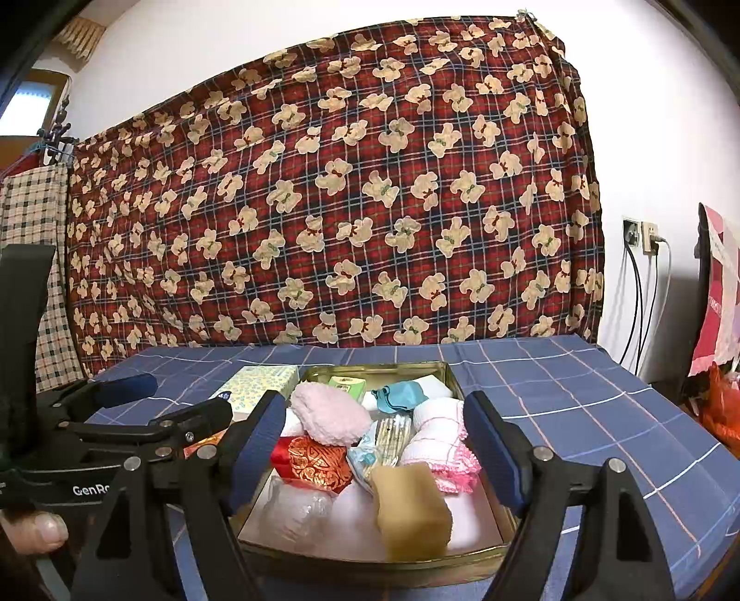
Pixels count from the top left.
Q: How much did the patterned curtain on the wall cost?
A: Can't tell from the photo
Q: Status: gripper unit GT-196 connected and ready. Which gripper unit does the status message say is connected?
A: GT-196
Q: How far away does the tissue pack @ (257, 384) sit from the point where this was shot?
A: The camera is separated from the tissue pack @ (257, 384) by 33.3 centimeters.
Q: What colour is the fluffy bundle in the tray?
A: Pale pink
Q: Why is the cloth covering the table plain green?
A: The table's cloth isn't plain green; it's blue with a pattern of lines.
Q: quick q: the pink fluffy roll @ (331, 414) under 17 centimeters from the cam? (yes/no)
A: no
